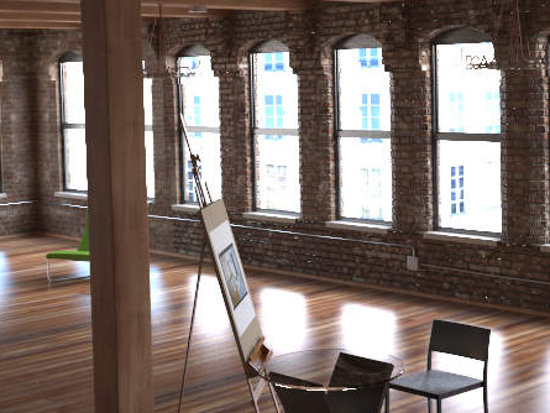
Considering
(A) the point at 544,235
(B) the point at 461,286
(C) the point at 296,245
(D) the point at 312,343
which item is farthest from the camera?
(C) the point at 296,245

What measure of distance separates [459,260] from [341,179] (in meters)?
1.98

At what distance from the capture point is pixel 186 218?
14.6 meters

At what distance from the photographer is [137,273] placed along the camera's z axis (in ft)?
24.5

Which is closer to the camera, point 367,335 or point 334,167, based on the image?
point 367,335

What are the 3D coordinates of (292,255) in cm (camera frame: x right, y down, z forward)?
(21, 58, 1314)

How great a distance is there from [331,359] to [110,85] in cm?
264

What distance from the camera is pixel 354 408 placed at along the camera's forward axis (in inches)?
218

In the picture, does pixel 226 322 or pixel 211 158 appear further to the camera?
pixel 211 158

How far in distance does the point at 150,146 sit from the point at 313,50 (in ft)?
12.2

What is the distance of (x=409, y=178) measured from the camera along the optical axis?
1164 cm

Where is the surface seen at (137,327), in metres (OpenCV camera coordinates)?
(-0.92, 0.81, 7.51)

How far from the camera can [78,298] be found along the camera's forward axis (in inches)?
478

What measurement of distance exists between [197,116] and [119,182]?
7.31 meters

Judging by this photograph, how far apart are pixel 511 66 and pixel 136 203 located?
2.77 meters

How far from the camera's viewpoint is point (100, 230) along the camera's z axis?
7.41 m

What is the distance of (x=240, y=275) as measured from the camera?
7.17 metres

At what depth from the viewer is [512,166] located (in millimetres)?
10639

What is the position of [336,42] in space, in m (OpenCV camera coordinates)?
(0.71, -1.88, 12.46)

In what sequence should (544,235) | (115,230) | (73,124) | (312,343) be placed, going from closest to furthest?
(115,230)
(312,343)
(544,235)
(73,124)

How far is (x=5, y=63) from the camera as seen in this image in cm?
1682

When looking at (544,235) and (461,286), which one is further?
(461,286)

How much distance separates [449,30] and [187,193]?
495 cm
